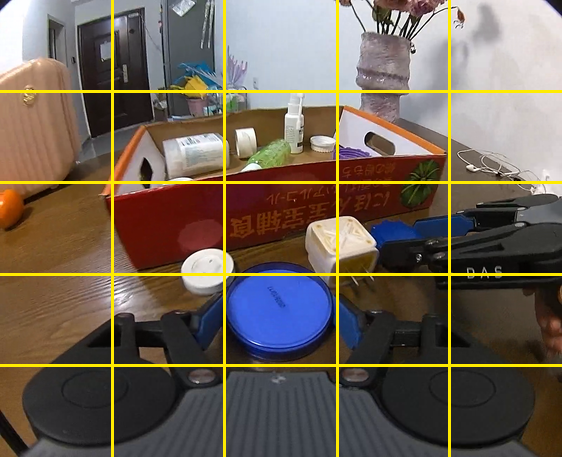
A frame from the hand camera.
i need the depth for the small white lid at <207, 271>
That's 0.183 metres.
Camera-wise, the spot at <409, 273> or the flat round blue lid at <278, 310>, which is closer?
The flat round blue lid at <278, 310>.
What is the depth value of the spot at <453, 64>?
It's 0.480 metres away.
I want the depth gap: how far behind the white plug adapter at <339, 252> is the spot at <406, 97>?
It's 0.512 metres deeper.
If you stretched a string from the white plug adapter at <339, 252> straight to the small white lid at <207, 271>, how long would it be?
0.093 metres or so.
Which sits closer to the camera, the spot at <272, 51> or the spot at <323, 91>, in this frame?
Going with the spot at <323, 91>.
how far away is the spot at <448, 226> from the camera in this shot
Close to 0.186 metres.
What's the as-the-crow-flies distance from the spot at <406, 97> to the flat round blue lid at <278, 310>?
Around 0.818 metres, point to point.
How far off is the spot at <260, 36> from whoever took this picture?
Roughly 1.388 metres from the viewpoint.
